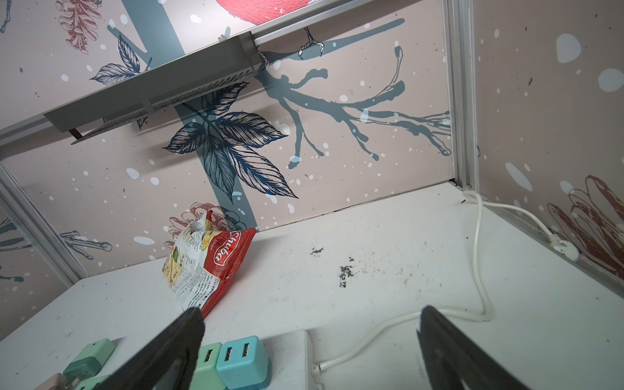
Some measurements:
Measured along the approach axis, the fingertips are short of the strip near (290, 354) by 3.2in.
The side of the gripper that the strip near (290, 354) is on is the left.
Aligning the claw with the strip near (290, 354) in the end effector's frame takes 0.8in left and 6.9in down.
